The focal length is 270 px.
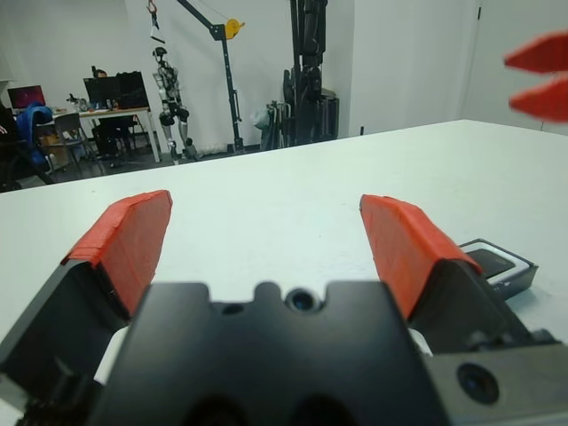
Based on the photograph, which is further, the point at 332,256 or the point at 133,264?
the point at 332,256

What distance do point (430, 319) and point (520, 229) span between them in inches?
14.10

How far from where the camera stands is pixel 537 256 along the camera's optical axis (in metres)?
0.27

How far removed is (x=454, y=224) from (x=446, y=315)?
317 mm

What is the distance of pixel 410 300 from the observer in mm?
83

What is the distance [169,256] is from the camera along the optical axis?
282 millimetres

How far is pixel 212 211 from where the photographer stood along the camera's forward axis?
375mm

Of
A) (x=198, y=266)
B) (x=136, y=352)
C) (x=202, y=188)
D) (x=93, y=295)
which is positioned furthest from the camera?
(x=202, y=188)

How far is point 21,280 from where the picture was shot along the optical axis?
273 millimetres

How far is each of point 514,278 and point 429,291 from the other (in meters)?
0.20

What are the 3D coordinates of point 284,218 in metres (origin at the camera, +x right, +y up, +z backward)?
(0.023, 0.006, -0.356)

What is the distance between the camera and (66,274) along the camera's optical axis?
0.07 metres

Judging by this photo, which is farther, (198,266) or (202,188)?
(202,188)

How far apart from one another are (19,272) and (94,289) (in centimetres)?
30.8

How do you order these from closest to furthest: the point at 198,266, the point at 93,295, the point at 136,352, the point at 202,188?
1. the point at 136,352
2. the point at 93,295
3. the point at 198,266
4. the point at 202,188

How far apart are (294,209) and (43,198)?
0.44m

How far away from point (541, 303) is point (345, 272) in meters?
0.16

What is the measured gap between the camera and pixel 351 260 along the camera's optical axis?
0.27m

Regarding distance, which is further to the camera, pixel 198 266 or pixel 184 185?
pixel 184 185

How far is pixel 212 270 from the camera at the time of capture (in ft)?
0.86

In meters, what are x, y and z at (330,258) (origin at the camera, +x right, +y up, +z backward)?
(0.066, -0.037, -0.277)

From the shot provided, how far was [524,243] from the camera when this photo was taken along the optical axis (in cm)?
29.4

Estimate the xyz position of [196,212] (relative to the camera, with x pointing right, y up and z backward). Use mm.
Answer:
(-98, 15, -372)
